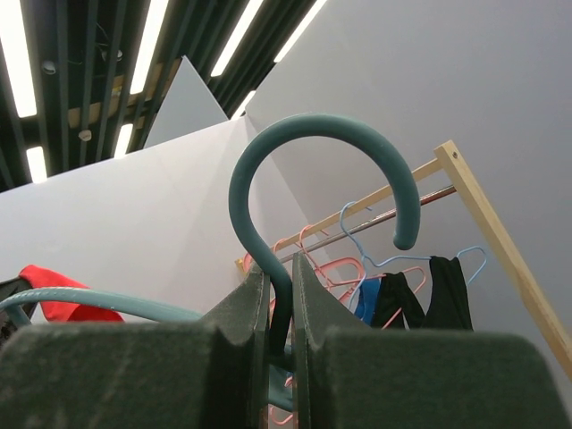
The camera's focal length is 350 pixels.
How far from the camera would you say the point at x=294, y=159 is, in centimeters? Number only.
96.3
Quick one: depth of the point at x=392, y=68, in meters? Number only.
0.665
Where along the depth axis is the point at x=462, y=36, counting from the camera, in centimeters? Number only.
56.0
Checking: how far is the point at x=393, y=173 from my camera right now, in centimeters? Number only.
9.6
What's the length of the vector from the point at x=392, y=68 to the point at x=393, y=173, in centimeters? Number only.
65.5
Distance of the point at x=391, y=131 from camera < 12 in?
no
